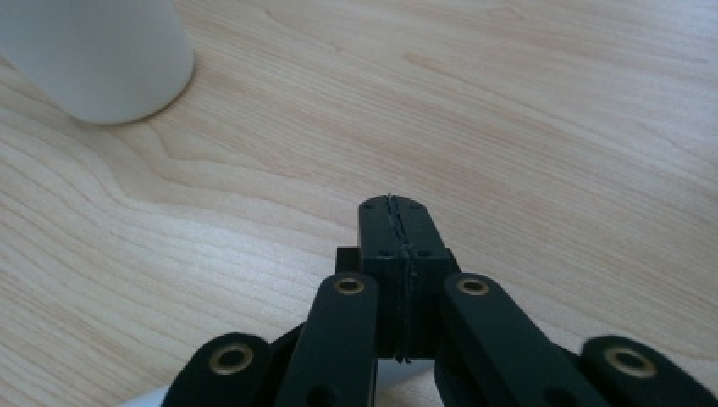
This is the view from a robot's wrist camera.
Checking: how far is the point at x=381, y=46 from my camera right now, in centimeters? 20.1
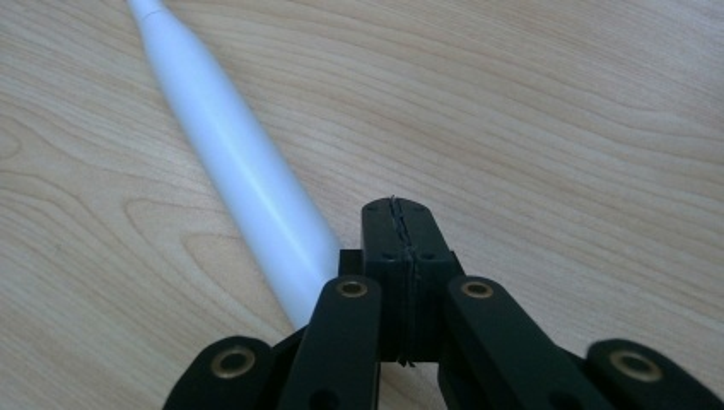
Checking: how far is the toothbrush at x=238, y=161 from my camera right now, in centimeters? 12.9
